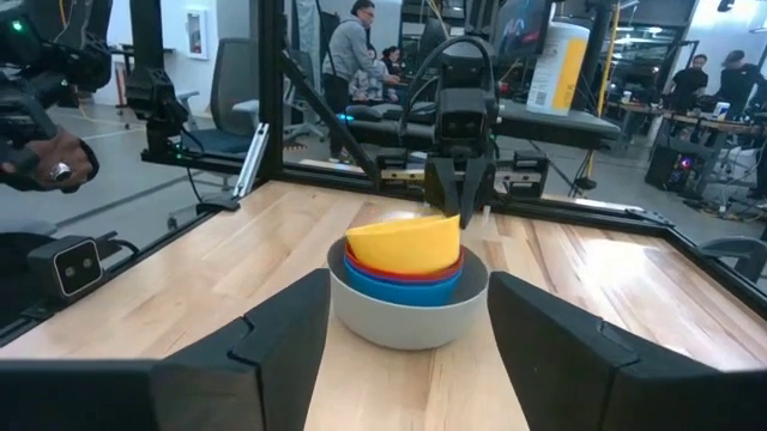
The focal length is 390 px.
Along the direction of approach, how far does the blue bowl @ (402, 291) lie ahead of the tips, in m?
Around 0.186 m
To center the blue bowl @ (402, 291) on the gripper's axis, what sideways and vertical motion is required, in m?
Right by 0.007 m; down by 0.115 m
